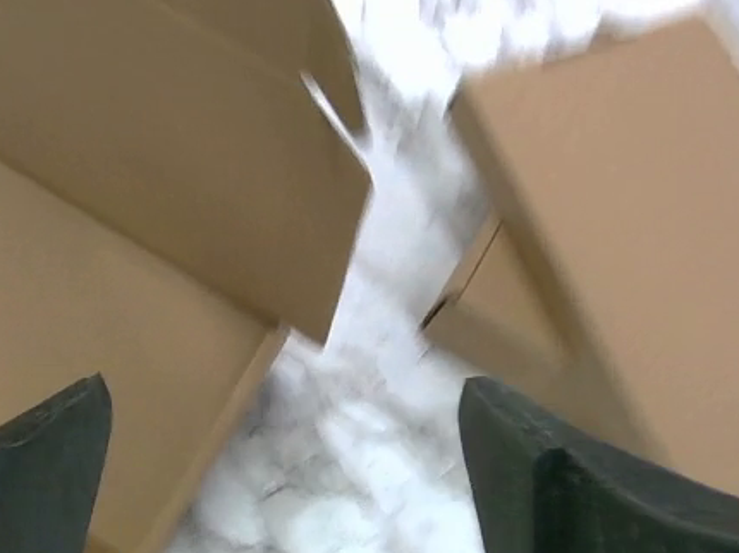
[request] Please estimate how far point [635, 4] lies from point [595, 160]. (Unit: cm)
[reply] around 21.1 centimetres
[request] Please estimate how far point [547, 97] lies from point [112, 31]. (Unit: cm)
[reply] around 18.8 centimetres
[request] Please estimate how far point [83, 194] lies from point [602, 164]. (Unit: cm)
[reply] around 22.7 centimetres
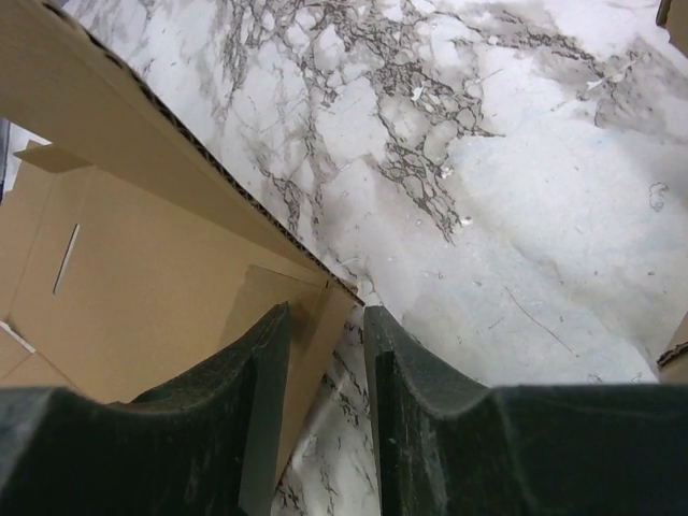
[request] Please estimate how far point [191, 392] lies from point [352, 233]. (Unit: cm)
[reply] around 15.8 centimetres
[request] Please estimate how far point [349, 60] lies from point [529, 315]. (Unit: cm)
[reply] around 19.1 centimetres
[request] Please estimate how far point [267, 273] lies from point [459, 16]. (Unit: cm)
[reply] around 18.2 centimetres
